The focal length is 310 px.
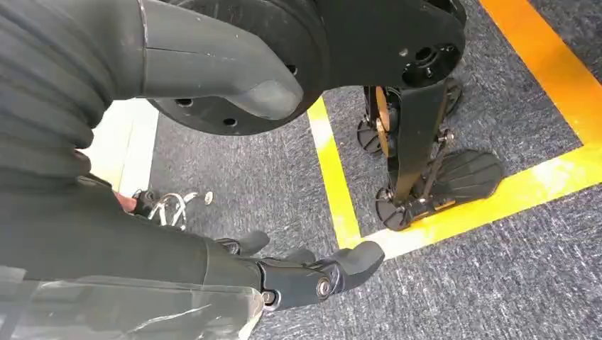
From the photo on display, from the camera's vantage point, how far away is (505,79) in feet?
1.978

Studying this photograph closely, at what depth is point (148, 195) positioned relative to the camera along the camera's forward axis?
1393 millimetres

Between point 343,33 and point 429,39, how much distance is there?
7.6cm

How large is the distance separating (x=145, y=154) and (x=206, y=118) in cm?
161.2

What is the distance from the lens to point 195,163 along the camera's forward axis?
1.285 meters

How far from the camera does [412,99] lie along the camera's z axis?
31.6 centimetres

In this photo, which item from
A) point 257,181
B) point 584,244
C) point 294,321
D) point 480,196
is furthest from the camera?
point 257,181

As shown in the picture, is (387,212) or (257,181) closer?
(387,212)

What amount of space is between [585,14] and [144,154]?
1.731 m

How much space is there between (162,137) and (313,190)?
1101 millimetres

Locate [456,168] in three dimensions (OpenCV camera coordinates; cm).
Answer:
(30.3, -0.8, 59.9)

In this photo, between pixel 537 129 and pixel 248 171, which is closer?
pixel 537 129

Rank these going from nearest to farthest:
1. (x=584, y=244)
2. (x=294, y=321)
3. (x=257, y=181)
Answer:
(x=584, y=244)
(x=294, y=321)
(x=257, y=181)

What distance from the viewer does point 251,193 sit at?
995mm

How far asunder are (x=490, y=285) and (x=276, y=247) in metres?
0.517

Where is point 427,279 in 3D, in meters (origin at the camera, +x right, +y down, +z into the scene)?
(0.241, 0.205, 0.583)

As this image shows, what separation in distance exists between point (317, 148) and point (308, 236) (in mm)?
252

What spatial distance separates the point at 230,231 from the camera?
1001 mm

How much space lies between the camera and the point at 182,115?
0.670ft

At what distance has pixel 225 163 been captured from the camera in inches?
44.95

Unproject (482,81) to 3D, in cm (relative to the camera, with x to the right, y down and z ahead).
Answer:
(37.5, -19.0, 63.2)

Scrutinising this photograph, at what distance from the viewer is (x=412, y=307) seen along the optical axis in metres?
0.583
